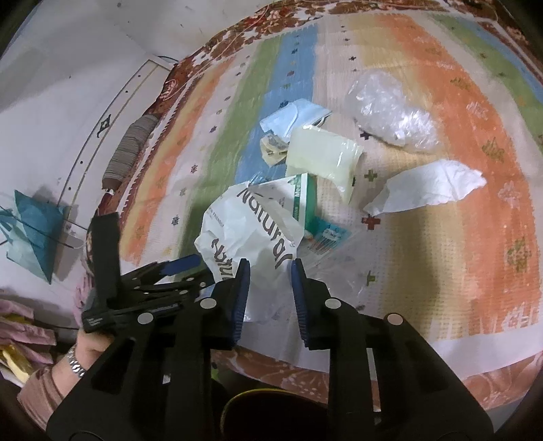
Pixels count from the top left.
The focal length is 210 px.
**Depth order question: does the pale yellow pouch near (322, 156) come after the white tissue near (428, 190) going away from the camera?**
yes

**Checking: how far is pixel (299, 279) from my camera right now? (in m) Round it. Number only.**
0.10

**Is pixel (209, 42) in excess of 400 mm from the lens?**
yes

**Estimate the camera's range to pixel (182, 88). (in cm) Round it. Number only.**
82

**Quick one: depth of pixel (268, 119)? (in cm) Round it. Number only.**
29

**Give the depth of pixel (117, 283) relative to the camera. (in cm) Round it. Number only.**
14

